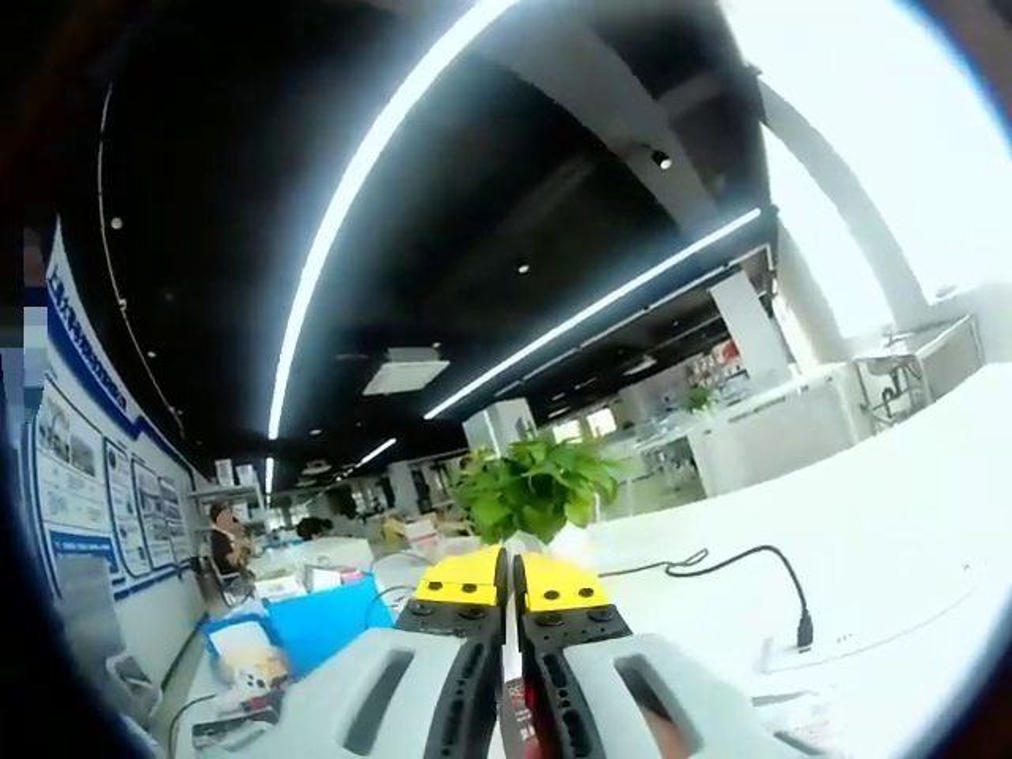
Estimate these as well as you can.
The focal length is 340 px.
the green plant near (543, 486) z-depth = 63.4 cm
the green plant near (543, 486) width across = 21.0 cm
